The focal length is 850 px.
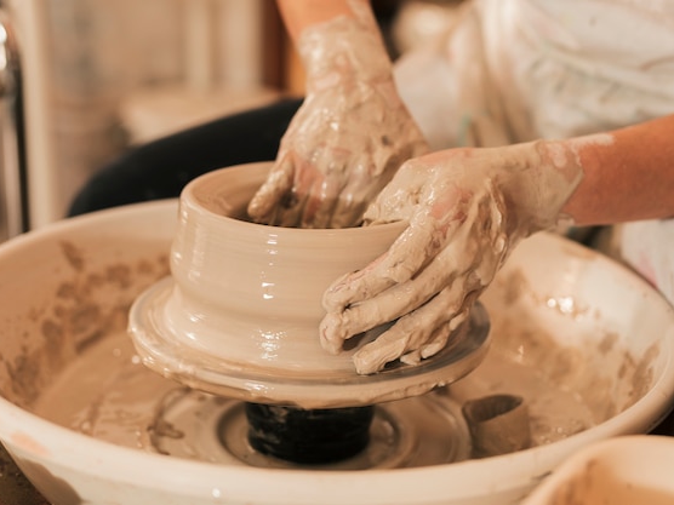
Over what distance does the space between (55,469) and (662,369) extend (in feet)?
2.03

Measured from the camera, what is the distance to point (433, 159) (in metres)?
0.84

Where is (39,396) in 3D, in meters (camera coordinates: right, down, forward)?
(-0.38, 0.18, 1.07)

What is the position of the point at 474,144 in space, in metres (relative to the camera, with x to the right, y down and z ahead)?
(0.23, -0.18, 1.39)

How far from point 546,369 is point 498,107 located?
448 mm

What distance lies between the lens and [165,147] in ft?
4.53

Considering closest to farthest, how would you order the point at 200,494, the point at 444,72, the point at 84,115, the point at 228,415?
the point at 200,494 → the point at 228,415 → the point at 444,72 → the point at 84,115

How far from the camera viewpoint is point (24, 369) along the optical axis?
107 cm

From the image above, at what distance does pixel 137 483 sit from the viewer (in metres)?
0.64

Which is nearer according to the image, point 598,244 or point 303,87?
point 598,244

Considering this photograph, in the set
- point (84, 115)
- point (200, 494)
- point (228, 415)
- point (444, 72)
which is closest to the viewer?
point (200, 494)

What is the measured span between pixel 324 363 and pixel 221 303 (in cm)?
12

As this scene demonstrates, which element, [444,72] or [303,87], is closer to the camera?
[444,72]

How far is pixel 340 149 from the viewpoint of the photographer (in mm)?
982

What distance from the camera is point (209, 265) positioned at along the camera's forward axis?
85 centimetres

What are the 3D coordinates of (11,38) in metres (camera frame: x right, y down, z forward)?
(-0.71, -0.47, 1.84)

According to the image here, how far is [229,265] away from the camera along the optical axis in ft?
2.75

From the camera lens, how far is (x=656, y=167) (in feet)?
3.12

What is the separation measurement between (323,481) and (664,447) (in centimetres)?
27

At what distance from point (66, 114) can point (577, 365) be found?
2088mm

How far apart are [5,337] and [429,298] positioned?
556 mm

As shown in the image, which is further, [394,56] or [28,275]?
[394,56]

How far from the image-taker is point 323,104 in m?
1.02
